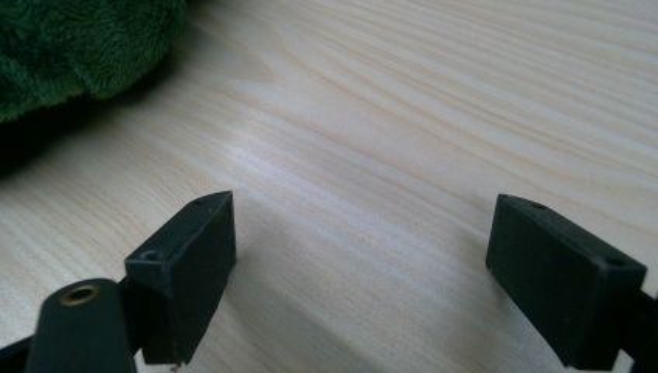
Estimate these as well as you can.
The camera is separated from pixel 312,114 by 13.2 centimetres.
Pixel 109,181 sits 11.7 centimetres from the camera.
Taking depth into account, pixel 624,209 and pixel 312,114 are 11.3 centimetres apart.
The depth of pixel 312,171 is 11.9 centimetres.
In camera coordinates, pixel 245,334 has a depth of 9.3 centimetres.
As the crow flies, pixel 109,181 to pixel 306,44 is 9.8 centimetres.
